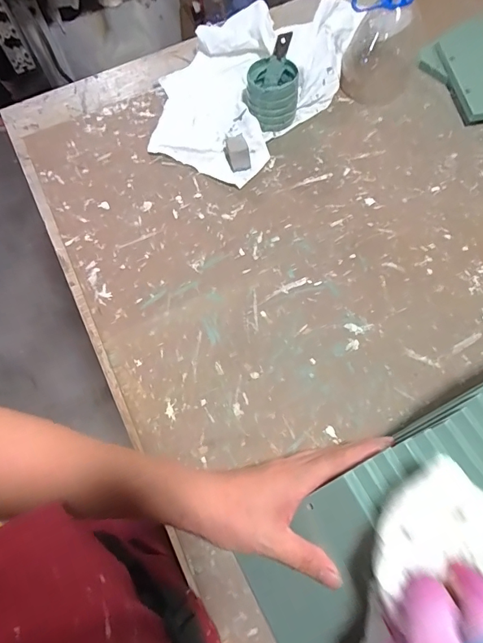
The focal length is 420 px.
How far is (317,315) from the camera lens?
457mm

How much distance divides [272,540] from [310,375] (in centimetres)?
17.5

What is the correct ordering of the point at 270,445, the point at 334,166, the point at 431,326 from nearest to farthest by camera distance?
the point at 270,445, the point at 431,326, the point at 334,166

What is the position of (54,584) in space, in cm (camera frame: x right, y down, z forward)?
(-8.6, 12.1, 19.3)

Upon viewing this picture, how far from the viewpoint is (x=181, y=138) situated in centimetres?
56.2

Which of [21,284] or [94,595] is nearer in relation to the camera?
[94,595]

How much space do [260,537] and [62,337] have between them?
1.306 m

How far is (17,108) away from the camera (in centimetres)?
61.9

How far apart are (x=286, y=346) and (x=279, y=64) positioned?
0.369 m

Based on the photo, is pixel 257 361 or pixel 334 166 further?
pixel 334 166

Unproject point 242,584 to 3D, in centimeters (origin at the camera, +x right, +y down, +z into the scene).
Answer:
(0.0, 22.7, 36.1)

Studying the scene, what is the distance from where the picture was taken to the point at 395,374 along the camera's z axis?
429mm

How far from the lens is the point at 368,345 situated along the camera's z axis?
17.38 inches

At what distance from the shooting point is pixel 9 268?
1.656m

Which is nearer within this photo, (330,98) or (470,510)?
(470,510)

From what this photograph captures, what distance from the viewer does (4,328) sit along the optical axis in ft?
5.064

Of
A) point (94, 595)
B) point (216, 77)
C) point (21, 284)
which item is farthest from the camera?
point (21, 284)

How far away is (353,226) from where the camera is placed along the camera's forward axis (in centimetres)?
50.5

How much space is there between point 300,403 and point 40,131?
1.727 ft

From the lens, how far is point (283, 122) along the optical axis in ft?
1.829

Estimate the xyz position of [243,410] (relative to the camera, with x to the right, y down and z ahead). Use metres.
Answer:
(0.002, 0.089, 0.420)

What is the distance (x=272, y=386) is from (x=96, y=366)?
3.545ft

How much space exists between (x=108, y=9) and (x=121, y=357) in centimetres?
146.2
